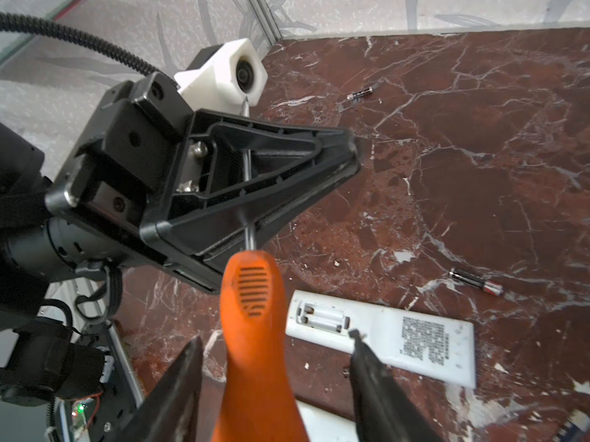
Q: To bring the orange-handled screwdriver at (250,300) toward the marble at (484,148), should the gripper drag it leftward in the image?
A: no
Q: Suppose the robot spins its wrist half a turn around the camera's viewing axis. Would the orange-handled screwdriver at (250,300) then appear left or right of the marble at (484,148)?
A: right
